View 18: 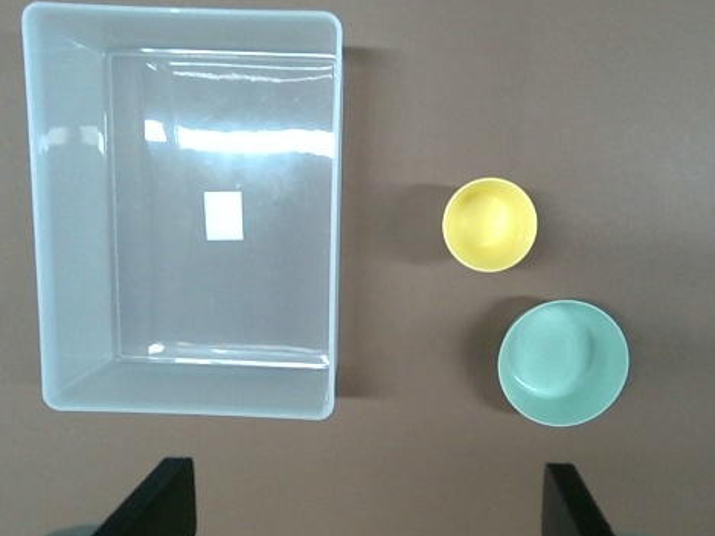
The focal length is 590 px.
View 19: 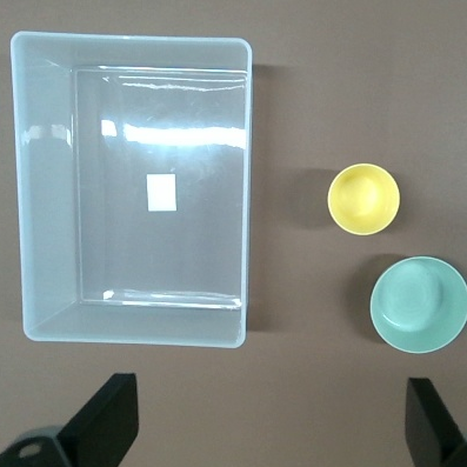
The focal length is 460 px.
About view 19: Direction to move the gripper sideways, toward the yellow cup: right.
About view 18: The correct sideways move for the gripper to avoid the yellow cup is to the left.
